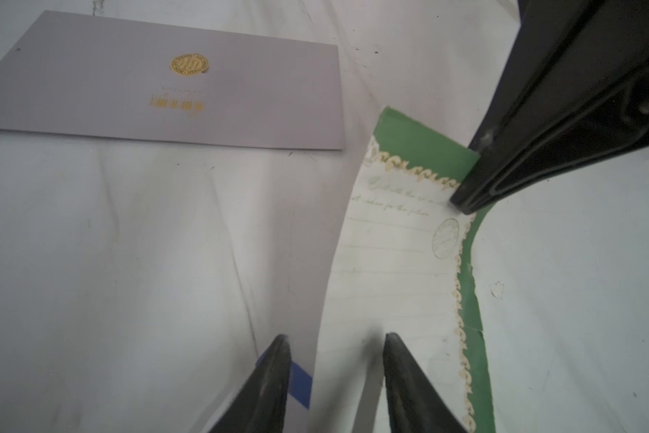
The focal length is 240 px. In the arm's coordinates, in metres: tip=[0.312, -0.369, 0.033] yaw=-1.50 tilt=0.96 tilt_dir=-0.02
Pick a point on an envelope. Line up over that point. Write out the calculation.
Envelope: pixel (108, 93)
Spot straight below the gripper: (339, 348)
Error right in the image ~ -0.148 m
Error up in the image ~ 0.135 m
Image right, in the arm's axes = (cos(yaw), sin(yaw)) = (cos(-1.50), sin(-1.50)) = (0.071, -0.997)
Image up, in the arm's axes = (-sin(yaw), cos(yaw)) = (0.997, 0.071)
Move = error right * image right + error up * image up = -0.148 * (0.071, -0.997) + 0.135 * (0.997, 0.071) = (0.124, 0.157) m
Goal = tip + move = (0.312, -0.369) + (0.124, 0.157) = (0.436, -0.212) m
Distance to move = sqrt(0.124**2 + 0.157**2) = 0.200 m
Lined up before the move (within 0.02 m)? 0.200 >= 0.02, so no
